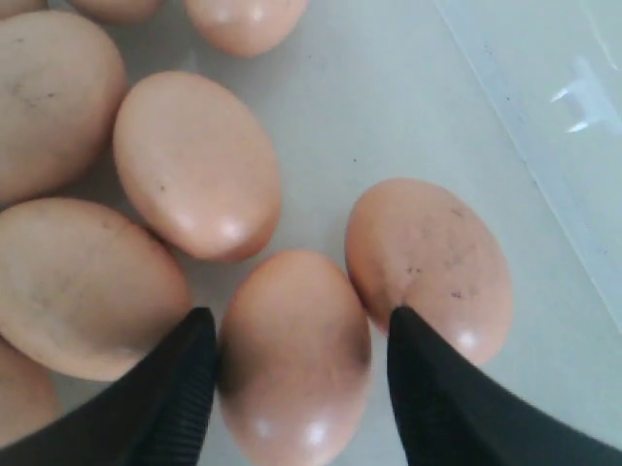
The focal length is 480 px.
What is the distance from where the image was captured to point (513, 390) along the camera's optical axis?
0.553ft

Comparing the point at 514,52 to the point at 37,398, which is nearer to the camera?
the point at 37,398

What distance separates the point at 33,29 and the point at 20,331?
0.07m

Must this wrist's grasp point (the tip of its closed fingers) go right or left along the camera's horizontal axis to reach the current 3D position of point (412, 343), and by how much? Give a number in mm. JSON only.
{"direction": "right", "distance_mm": 22}

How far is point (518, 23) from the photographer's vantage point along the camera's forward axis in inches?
6.63

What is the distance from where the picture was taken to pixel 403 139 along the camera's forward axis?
0.18m

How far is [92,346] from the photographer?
0.370 ft

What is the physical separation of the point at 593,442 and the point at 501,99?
0.473 feet

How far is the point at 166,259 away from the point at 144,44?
0.09 m

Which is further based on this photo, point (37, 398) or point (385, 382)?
point (385, 382)

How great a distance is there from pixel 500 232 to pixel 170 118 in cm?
12.4

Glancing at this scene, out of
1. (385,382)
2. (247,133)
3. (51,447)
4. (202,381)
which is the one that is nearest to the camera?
(51,447)

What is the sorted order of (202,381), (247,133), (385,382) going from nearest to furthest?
(202,381), (247,133), (385,382)

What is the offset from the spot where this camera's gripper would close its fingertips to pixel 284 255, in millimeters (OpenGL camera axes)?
(-6, 20, -9)

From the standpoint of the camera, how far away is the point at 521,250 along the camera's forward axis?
178 mm

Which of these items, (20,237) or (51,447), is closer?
(51,447)

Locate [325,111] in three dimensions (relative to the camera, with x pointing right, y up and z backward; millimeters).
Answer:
(6, 37, -176)

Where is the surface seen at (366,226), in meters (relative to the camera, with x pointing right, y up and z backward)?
(0.016, -0.004, -0.130)

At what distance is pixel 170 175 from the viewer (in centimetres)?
11.8

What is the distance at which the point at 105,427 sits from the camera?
2.73 inches

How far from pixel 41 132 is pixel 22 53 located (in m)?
0.02

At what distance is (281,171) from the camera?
169mm

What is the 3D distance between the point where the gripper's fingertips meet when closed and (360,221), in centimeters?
3.5

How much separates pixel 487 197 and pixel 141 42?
0.448 ft

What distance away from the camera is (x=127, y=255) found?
0.385 feet

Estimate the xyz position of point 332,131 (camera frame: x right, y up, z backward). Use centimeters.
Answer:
(0.9, 3.0, -17.5)

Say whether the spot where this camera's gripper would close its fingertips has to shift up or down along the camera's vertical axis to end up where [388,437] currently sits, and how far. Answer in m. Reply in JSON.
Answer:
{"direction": "down", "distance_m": 0.043}
